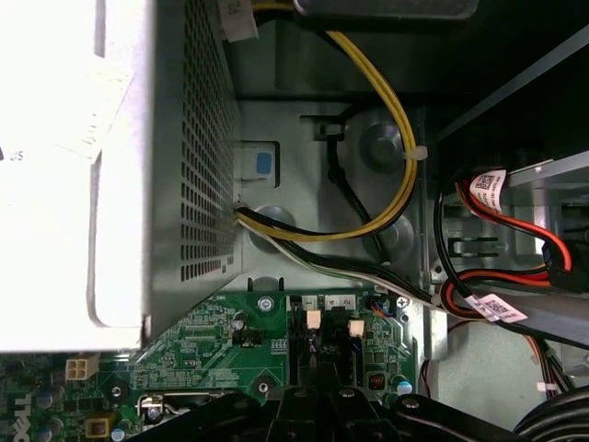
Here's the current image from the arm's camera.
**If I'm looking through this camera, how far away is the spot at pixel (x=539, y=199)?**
approximately 18.1 centimeters

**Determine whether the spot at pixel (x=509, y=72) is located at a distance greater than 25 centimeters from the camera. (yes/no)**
no

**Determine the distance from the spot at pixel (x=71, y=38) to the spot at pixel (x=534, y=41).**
approximately 16.2 centimeters

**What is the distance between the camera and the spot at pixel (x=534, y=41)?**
approximately 14.2 centimeters

